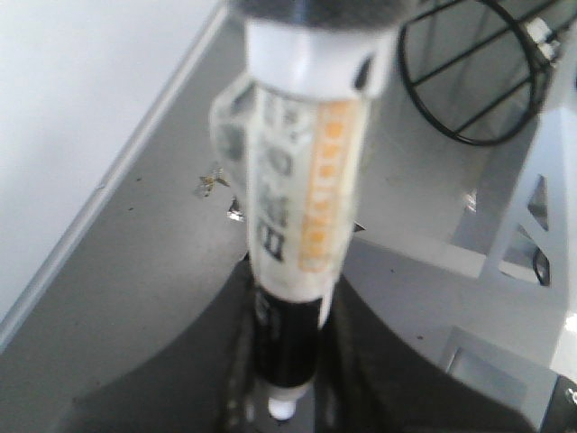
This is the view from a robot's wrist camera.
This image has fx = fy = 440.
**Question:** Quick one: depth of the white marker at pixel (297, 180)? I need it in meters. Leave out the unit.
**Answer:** 0.070

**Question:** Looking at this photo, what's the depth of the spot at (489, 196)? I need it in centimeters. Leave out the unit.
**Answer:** 137.3

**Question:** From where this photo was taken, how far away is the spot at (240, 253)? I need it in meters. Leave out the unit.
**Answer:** 1.081

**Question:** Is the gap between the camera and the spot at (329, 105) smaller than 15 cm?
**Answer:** Yes.

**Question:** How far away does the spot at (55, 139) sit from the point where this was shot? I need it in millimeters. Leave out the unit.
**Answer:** 279

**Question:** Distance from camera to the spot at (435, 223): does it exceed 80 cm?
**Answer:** Yes.

